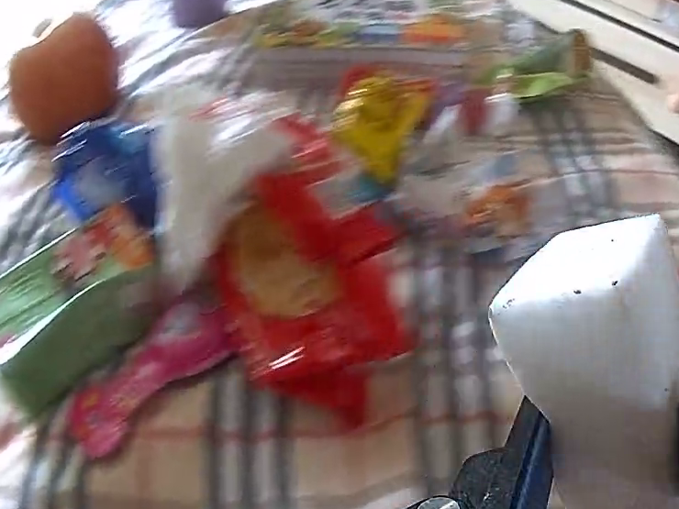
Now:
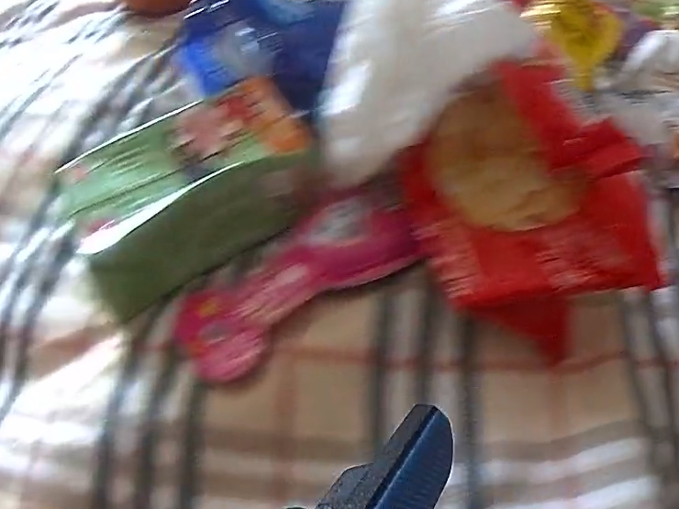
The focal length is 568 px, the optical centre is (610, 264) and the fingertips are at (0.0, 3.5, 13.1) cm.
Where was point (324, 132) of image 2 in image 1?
[161, 248]
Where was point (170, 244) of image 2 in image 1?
[57, 352]
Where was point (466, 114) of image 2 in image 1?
[250, 222]
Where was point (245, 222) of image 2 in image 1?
[111, 329]
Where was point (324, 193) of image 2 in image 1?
[166, 300]
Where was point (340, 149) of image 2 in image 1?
[172, 261]
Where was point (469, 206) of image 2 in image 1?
[260, 300]
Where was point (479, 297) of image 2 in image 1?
[273, 376]
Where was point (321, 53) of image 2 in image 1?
[151, 181]
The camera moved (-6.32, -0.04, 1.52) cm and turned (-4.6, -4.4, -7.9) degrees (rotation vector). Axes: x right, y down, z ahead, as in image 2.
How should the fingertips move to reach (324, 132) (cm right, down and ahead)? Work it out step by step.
Match in image 1: (161, 248)
Lens distortion: too large to triangulate
Estimated depth ≈ 16.2 cm
Right of the camera ≈ -9.2 cm
Down from the camera ≈ -4.2 cm
Offset = (right, down, depth) - fingertips = (-9.2, -4.2, 16.2) - (0.0, 3.5, 13.1) = (-9.2, -7.7, 3.1) cm
Between the fingers? no
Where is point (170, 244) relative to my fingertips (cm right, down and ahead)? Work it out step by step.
Match in image 1: (57, 352)
Lens distortion: too large to triangulate
Estimated depth ≈ 13.2 cm
Right of the camera ≈ -13.1 cm
Down from the camera ≈ -0.6 cm
Offset = (right, down, depth) - fingertips = (-13.1, -0.6, 13.2) - (0.0, 3.5, 13.1) = (-13.1, -4.1, 0.1) cm
Between the fingers? no
